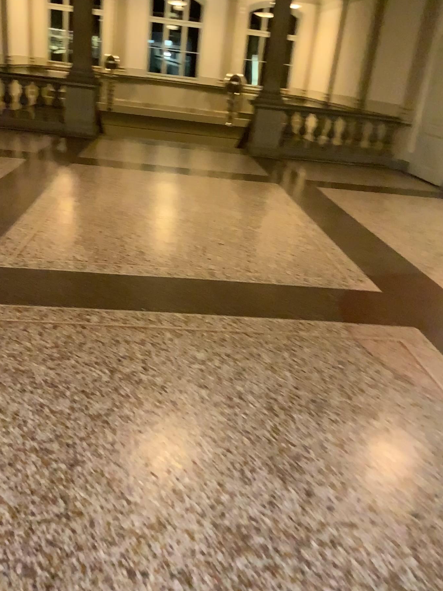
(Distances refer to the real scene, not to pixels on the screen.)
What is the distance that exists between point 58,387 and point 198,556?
1.01 meters

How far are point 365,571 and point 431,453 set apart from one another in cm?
71

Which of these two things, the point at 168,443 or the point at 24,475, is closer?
the point at 24,475

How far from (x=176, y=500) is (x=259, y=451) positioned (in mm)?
407

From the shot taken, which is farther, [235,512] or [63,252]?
[63,252]

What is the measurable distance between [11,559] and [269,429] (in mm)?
1039

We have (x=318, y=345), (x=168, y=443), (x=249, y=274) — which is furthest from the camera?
(x=249, y=274)

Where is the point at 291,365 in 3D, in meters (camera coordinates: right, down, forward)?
(0.35, 0.35, 2.64)

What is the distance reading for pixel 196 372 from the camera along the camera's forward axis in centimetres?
246

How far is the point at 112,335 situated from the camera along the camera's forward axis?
2720 mm

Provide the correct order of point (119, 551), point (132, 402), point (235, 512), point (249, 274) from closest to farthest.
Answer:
point (119, 551) → point (235, 512) → point (132, 402) → point (249, 274)

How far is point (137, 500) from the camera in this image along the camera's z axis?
1.72 meters

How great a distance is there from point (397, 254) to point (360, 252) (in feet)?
1.05

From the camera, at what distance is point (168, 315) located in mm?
3012

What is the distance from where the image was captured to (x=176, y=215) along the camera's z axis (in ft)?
16.0

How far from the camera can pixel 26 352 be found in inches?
97.4

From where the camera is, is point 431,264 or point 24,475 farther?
point 431,264

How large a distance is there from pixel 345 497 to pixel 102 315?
5.40ft

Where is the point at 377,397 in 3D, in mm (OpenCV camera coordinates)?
(732, 476, 2457)

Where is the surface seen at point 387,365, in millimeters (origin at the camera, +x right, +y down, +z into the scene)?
(871, 365, 2747)

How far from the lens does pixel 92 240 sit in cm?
404

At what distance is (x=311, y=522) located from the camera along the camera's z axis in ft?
5.63

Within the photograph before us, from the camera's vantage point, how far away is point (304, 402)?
2.34 meters
